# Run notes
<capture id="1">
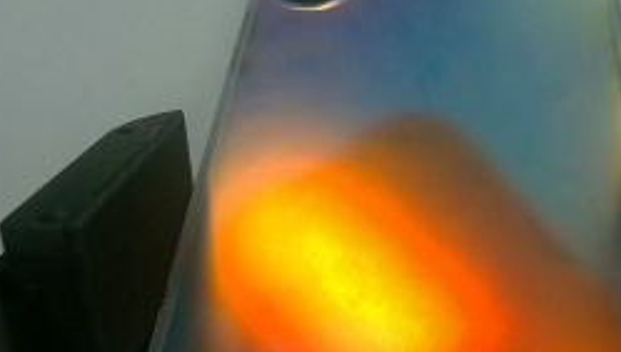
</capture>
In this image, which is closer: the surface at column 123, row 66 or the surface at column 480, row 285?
The surface at column 480, row 285
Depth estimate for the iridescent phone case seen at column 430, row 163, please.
3.0 inches
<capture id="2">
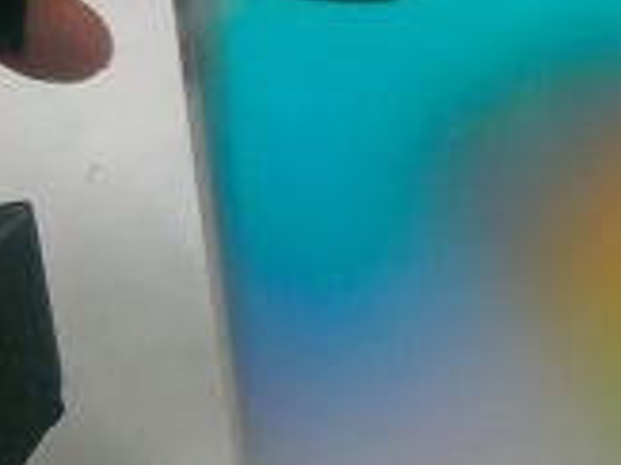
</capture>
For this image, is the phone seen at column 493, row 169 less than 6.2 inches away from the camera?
Yep
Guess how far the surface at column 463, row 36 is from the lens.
3.9 inches
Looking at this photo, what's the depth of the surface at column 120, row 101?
14.1 inches
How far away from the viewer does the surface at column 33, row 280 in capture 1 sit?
2.6 inches
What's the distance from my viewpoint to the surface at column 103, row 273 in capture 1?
2.7 inches
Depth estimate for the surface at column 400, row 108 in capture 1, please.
3.2 inches
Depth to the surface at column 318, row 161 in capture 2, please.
4.4 inches
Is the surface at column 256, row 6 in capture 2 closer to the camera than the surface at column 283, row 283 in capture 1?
Nope
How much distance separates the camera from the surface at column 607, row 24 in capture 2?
3.8 inches
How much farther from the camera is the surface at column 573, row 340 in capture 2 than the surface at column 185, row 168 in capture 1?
1.5 inches
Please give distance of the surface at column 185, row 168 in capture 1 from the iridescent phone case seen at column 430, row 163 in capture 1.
1.5 inches
